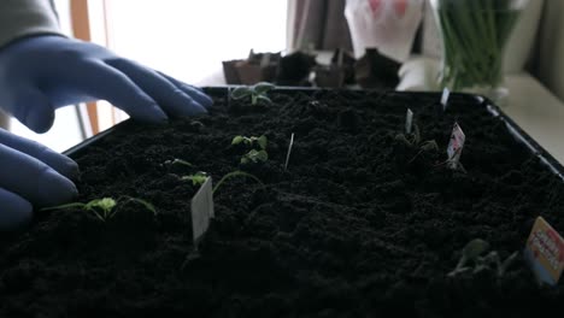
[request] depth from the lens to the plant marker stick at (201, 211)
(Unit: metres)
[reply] Depth: 0.486m.
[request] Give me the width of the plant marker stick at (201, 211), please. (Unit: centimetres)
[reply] Looks like 1.5cm.
